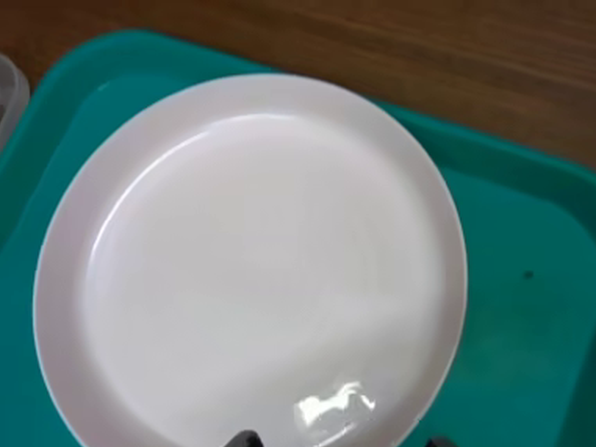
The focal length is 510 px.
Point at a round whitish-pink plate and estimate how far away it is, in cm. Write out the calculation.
Position in the image: (241, 285)
Edge pixels: (38, 268), (463, 311)
Size in the image = √((463 - 38)² + (311 - 268)²) = 427 px
Actual size ≈ 18.5 cm
Distance = focal length × actual size / size in the image = 510 × 18.5 / 427 = 22.1 cm
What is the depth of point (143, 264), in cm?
23.5
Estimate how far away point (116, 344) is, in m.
0.227
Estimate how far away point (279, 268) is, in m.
0.229
